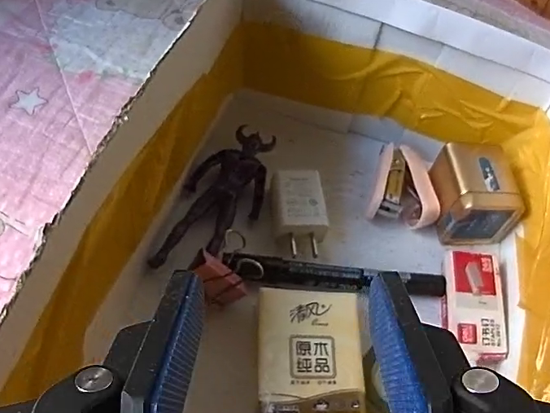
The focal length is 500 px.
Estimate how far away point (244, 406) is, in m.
0.23
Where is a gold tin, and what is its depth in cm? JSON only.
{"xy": [476, 195], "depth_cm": 28.7}
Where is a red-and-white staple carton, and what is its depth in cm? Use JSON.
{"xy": [476, 307], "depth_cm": 27.2}
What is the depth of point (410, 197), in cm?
32.0
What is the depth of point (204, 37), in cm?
26.1
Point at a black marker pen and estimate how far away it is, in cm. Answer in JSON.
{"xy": [338, 270], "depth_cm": 28.4}
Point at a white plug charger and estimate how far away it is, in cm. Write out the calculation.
Position in the image: (297, 209)
Endpoints: (273, 215), (326, 211)
Span in pixels = √((326 - 273)² + (215 - 211)²) = 53 px
True span ≈ 3.2 cm
Depth = focal length · true span / span in pixels = 500 · 3.2 / 53 = 30.2 cm
